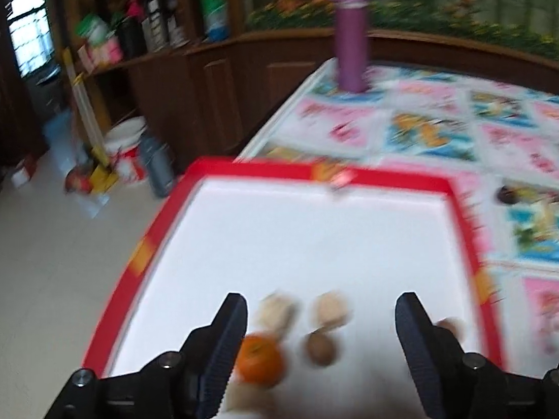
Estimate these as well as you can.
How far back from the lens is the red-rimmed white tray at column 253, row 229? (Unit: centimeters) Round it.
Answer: 27 centimeters
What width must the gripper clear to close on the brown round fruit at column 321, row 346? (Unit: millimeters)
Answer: 18 millimeters
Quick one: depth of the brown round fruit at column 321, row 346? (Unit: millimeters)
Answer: 170 millimeters
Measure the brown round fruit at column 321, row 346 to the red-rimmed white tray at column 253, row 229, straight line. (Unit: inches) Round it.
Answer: 5 inches
